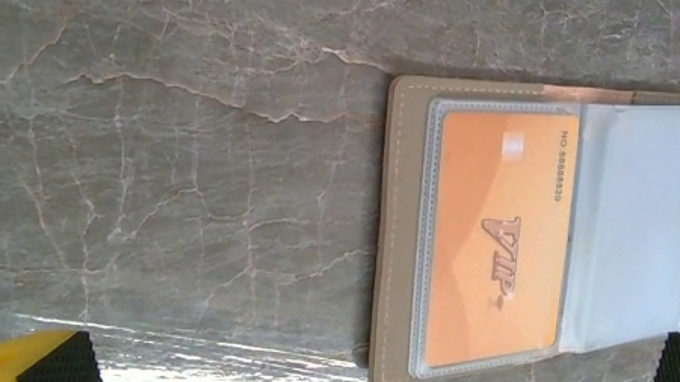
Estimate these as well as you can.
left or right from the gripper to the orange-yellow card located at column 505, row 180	right
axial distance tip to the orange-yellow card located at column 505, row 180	10.5 cm
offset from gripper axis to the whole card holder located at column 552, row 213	6.2 cm right, 4.2 cm down
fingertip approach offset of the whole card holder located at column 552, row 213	10.9 cm
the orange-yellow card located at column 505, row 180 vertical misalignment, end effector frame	2.7 cm down
